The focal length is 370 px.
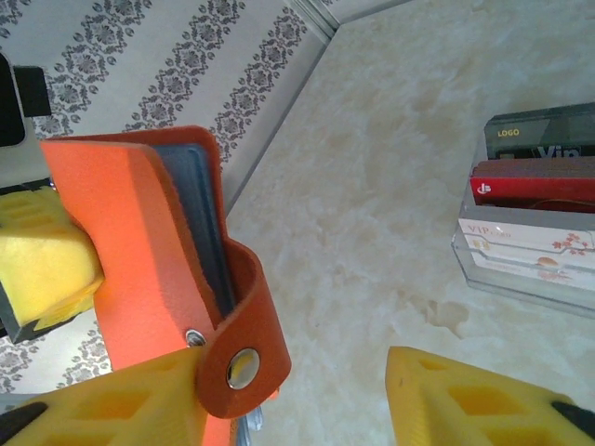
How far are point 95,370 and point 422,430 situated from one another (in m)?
0.840

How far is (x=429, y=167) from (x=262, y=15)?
54.6cm

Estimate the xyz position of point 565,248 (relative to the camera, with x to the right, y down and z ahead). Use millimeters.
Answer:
(171, 14, 231)

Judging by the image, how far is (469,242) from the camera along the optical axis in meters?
0.289

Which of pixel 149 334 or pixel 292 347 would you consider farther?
pixel 292 347

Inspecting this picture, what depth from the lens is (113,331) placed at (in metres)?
0.130

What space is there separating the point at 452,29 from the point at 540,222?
0.363 m

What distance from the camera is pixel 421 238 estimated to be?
0.370 m

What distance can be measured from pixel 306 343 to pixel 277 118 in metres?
0.547

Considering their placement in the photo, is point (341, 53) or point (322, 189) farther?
point (341, 53)

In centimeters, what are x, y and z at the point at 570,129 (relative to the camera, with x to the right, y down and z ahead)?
(17.9, -6.4, 23.7)

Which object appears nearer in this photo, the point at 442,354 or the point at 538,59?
the point at 442,354

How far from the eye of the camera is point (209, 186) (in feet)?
0.299

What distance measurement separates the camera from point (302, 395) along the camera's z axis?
1.283 ft

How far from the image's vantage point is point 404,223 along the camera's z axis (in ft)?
1.298

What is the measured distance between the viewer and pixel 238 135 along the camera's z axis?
78.0 cm

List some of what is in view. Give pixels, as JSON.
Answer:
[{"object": "clear tray", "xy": [558, 274]}]

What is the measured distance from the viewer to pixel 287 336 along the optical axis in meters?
0.450
